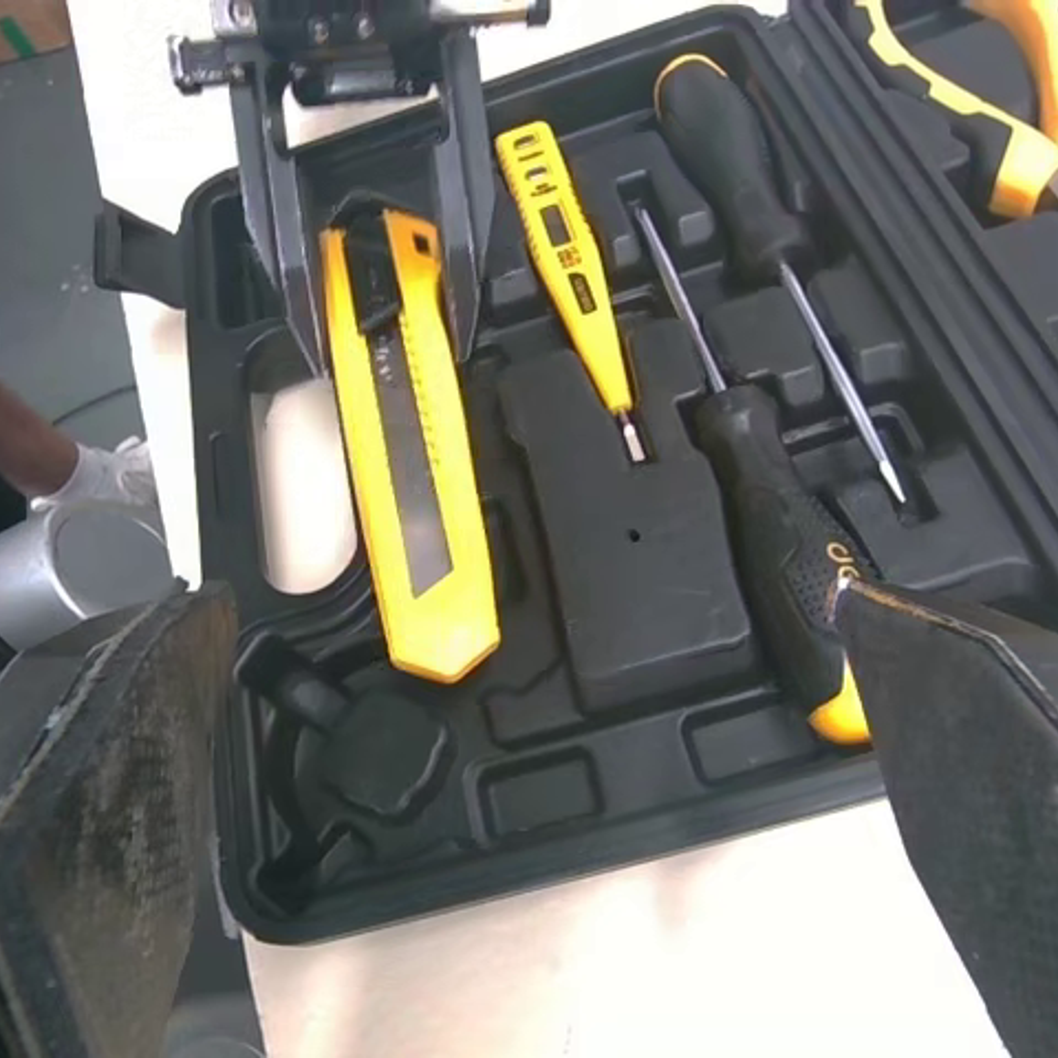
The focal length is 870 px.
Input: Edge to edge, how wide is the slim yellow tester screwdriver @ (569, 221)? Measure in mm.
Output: 15 mm.
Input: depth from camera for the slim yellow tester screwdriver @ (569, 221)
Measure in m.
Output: 0.245 m.
